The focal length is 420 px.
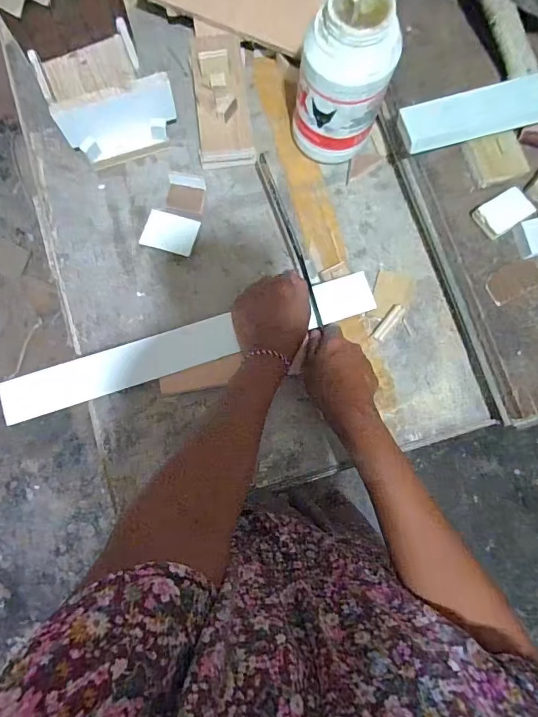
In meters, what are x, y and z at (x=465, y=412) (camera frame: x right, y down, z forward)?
(0.228, 0.064, 0.500)

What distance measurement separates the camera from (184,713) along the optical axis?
16.2 cm

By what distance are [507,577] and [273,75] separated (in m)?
1.45

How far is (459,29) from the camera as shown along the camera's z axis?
0.54 metres

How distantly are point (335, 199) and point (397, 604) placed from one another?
1.482ft

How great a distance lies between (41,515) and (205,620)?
4.318ft

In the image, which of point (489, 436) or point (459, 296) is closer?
point (459, 296)

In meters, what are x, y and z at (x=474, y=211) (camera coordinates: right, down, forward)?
(0.225, -0.160, 0.483)

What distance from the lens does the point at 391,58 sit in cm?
43.2

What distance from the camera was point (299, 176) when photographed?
0.55m

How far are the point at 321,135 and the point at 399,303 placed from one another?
215 millimetres

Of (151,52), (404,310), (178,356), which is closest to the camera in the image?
(178,356)

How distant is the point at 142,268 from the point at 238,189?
0.16 m

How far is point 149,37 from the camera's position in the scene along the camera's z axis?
23.15 inches

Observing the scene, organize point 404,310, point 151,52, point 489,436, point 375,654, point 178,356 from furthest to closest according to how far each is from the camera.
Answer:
1. point 489,436
2. point 151,52
3. point 404,310
4. point 178,356
5. point 375,654

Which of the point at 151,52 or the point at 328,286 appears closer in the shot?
the point at 328,286

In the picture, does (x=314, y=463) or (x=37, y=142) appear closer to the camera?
(x=314, y=463)

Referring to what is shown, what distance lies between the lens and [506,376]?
0.45 metres

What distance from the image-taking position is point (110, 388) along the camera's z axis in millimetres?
438

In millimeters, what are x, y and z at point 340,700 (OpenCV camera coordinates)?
(39, 185, 221)

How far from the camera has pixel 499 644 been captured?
11.15 inches

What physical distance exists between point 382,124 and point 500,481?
1189mm

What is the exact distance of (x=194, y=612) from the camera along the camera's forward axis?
21.1 centimetres
